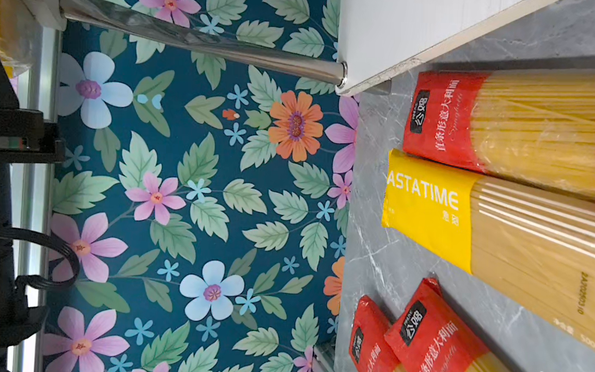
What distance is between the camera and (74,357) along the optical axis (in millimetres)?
546

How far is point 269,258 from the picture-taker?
2.021 ft

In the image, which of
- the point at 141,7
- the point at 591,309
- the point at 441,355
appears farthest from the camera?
the point at 141,7

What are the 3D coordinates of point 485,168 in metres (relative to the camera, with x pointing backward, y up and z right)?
(-0.274, 0.013, 0.153)

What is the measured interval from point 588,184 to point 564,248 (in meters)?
0.04

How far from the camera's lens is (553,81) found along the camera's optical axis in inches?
8.56

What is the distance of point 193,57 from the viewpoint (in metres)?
0.56

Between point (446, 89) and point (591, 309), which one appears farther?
point (446, 89)

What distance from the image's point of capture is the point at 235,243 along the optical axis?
1.969 feet

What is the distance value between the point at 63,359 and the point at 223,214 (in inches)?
10.20

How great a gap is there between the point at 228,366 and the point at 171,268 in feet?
0.58

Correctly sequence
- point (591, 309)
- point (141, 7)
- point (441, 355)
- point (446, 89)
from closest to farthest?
point (591, 309) → point (441, 355) → point (446, 89) → point (141, 7)

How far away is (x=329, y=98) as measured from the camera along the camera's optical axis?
2.044 ft

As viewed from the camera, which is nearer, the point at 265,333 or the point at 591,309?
the point at 591,309

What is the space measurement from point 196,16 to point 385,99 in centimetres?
29.0

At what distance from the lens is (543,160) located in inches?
8.54

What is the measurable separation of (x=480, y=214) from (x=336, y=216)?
1.263 feet

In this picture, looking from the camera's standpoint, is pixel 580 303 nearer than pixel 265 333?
Yes

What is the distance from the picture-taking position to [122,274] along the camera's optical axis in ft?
1.82

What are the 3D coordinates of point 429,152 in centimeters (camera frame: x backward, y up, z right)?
(-33.8, 3.1, 13.0)

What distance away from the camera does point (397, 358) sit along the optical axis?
353 mm

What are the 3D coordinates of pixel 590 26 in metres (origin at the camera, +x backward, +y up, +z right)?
(-0.220, 0.104, 0.201)

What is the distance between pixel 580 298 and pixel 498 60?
0.20 m
